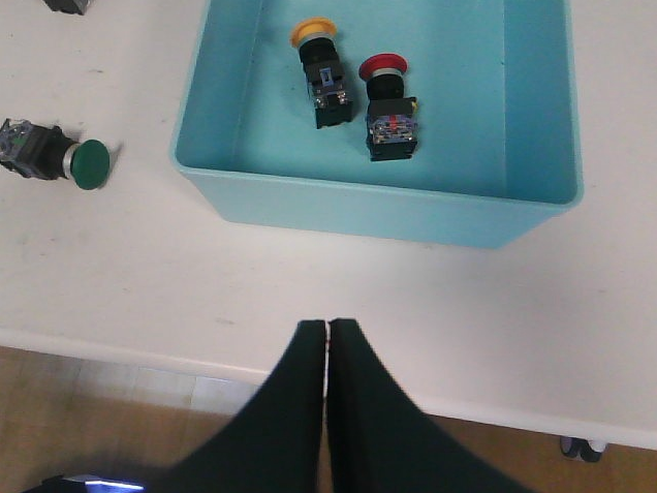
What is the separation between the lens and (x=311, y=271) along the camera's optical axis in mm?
372

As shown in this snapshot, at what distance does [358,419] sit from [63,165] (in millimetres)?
364

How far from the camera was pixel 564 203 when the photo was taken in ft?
0.938

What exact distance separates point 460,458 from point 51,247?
385 mm

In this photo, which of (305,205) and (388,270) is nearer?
(305,205)

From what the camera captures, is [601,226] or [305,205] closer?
[305,205]

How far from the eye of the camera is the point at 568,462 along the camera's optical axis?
114.9 cm

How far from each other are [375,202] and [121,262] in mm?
199

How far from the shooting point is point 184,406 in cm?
105.3

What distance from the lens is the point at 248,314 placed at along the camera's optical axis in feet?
1.188

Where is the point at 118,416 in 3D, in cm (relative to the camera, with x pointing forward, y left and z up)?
(104.3, 42.5, -34.2)

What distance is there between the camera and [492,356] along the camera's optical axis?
0.352m

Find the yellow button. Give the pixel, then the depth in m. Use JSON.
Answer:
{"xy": [320, 70], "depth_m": 0.380}

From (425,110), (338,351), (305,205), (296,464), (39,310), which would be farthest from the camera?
(425,110)

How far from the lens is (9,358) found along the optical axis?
1081mm

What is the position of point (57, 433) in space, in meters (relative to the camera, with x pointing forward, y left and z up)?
(1.031, 0.541, -0.373)

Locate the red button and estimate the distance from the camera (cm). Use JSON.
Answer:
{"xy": [388, 110], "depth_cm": 37.3}

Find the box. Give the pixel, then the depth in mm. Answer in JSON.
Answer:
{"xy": [360, 210], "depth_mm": 318}

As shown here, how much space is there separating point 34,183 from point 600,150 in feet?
1.464

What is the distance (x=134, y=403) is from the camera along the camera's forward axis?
1.050m
